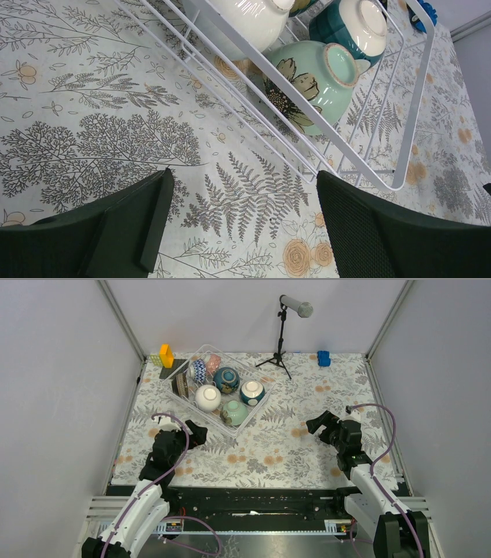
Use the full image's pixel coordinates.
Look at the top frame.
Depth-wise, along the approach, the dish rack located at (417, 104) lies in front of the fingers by 0.121 meters.
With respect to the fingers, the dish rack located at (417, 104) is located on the right.
